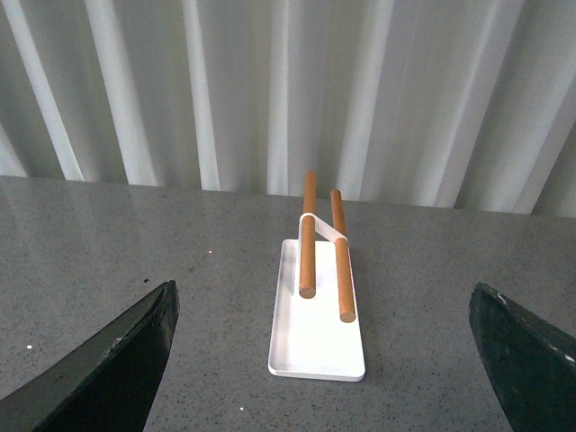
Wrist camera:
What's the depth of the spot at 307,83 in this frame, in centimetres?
~61.5 centimetres.

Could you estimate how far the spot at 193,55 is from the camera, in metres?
~0.592 metres.

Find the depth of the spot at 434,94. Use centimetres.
~62.9 centimetres.

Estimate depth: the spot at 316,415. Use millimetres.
~350 millimetres.

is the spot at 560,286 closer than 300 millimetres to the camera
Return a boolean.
False

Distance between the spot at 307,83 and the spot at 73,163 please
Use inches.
~19.9 inches.

